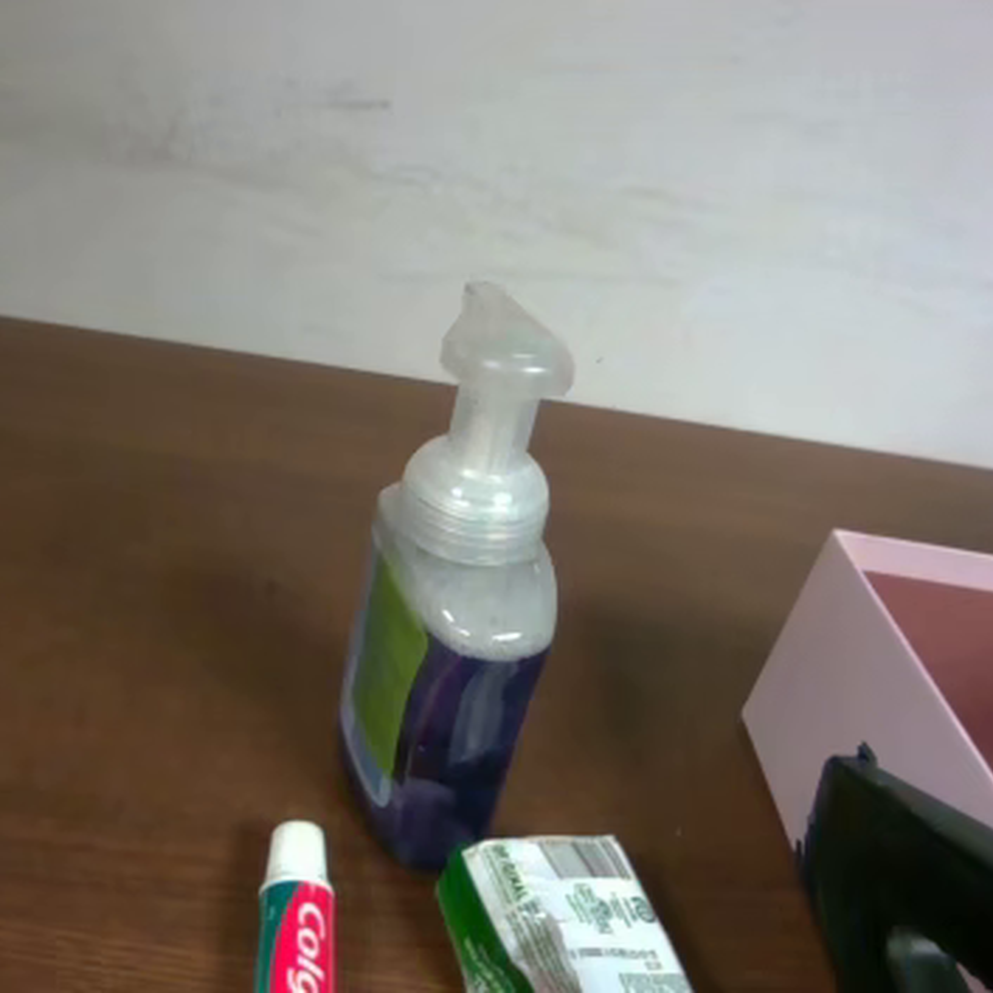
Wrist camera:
**Question:** Seen from the camera, to align the gripper with the green packet located at column 555, row 926, should I move the gripper right or left?
A: right
B: left
**Answer:** A

**Question:** Looking at a transparency of this image from its reverse side, is the toothpaste tube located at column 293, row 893 to the right or left?
A: right
B: left
**Answer:** A

**Question:** Suppose something hits the green packet located at column 555, row 926 on the side opposite the toothpaste tube. Does the green packet located at column 555, row 926 move left or right in the image?
A: right
B: left
**Answer:** B

